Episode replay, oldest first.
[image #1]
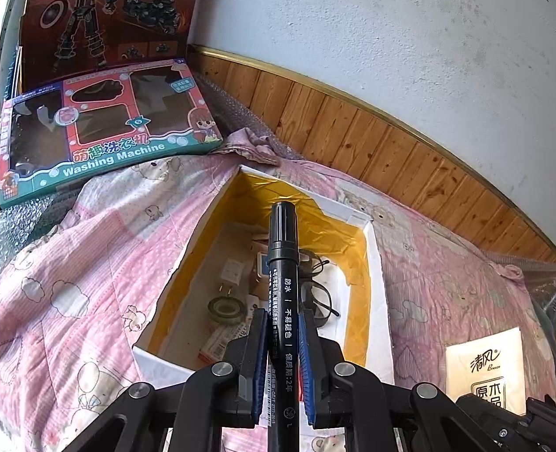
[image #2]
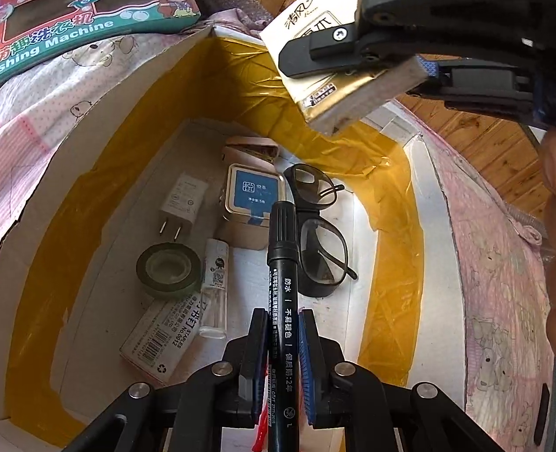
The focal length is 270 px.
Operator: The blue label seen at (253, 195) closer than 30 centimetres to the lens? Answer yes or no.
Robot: yes
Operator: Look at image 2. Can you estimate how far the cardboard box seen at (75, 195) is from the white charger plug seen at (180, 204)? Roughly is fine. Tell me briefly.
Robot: roughly 10 centimetres
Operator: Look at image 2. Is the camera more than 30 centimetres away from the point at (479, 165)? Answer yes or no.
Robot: yes
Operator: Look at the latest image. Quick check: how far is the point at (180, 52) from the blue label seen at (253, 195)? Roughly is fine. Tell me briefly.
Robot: Approximately 13 centimetres.
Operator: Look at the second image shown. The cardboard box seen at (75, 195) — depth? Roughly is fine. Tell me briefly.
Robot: Around 11 centimetres.
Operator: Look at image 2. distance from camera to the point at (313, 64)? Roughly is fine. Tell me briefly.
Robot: Approximately 9 centimetres.
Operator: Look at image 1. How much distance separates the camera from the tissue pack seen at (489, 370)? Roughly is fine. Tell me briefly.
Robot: 11 centimetres, roughly.
